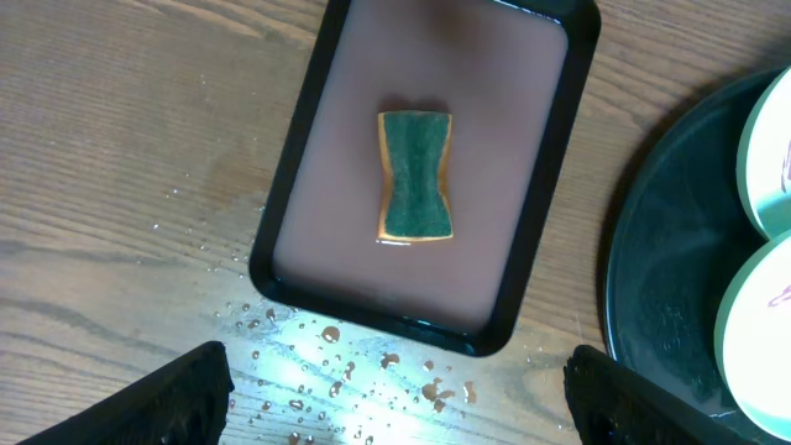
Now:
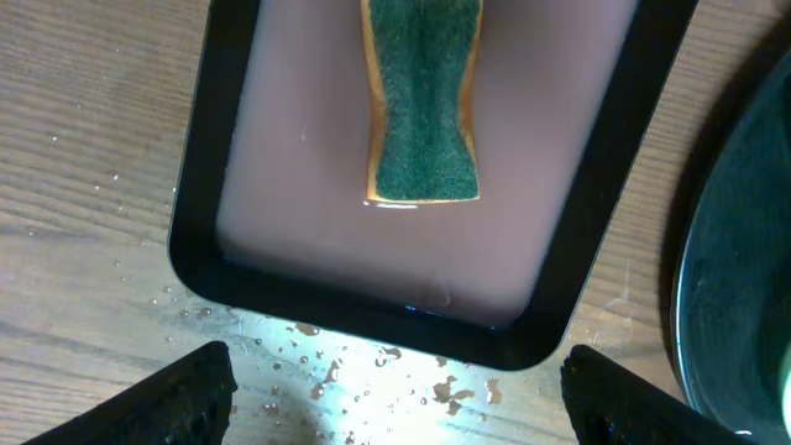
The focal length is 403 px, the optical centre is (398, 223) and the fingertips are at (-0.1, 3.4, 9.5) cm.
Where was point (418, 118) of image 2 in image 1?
[412, 184]
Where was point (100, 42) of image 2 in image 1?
[208, 136]
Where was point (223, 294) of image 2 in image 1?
[279, 299]
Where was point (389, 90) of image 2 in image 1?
[395, 167]
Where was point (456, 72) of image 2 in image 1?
[436, 157]
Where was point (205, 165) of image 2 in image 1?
[274, 212]
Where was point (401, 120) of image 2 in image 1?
[401, 185]
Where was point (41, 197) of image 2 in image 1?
[151, 235]
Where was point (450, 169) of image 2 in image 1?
[433, 217]
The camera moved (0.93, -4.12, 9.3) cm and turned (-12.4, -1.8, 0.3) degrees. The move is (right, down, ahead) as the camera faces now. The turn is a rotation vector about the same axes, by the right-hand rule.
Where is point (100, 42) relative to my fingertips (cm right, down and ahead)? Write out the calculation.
Same point in image 1: (208, 136)
Lens distortion: small
Without the rotation = (208, 136) rotated by (12.4, 1.8, -0.3) degrees = (209, 42)
Disparity in x = 209 - 100 = 109 px
Pixels from centre = 209 - 398 = -189 px
Depth = (focal length * move right - pixels from centre * move ahead) / disparity = (403 * 0.93 - (-189) * 9.3) / 109 = (374.79 - (-1757.7)) / 109 = 2132.49 / 109 = 19.6 cm
Right of the camera: about -14.7 cm
Down from the camera: about -8.9 cm
From the fingertips = (right, down, depth) - fingertips = (-14.7, -8.9, 19.6) - (-0.1, 3.4, 9.5) = (-14.6, -12.3, 10.1) cm
Between the fingers? no
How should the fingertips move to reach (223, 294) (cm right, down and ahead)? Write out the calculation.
Same point in image 1: (279, 299)
Lens distortion: small
Without the rotation = (279, 299) rotated by (12.4, 1.8, -0.3) degrees = (295, 211)
Disparity in y = 211 - 294 = -83 px
Pixels from centre = 211 - 223 = -12 px
Depth = (focal length * move down - pixels from centre * move ahead) / disparity = (403 * (-4.12) - (-12) * 9.3) / (-83) = (-1660.36 - (-111.6)) / (-83) = -1548.76 / (-83) = 18.7 cm
Right of the camera = (x - centre x) * depth / focal length = (223 - 398) * 18.7 / 403 = -8.1 cm
Down from the camera = (y - centre y) * depth / focal length = (294 - 223) * 18.7 / 403 = 3.3 cm
From the fingertips = (right, down, depth) - fingertips = (-8.1, 3.3, 18.7) - (-0.1, 3.4, 9.5) = (-8.0, -0.1, 9.2) cm
Between the fingers? no
